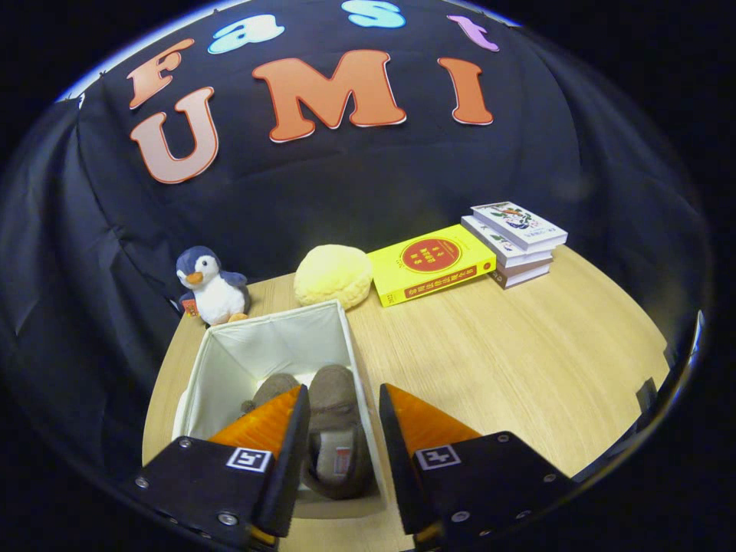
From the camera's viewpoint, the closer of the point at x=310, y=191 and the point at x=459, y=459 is the point at x=459, y=459.
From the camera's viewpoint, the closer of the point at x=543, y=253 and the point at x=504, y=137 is the point at x=543, y=253.
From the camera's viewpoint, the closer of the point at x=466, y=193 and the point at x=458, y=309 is the point at x=458, y=309.
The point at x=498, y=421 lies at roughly 0.252 meters from the camera.
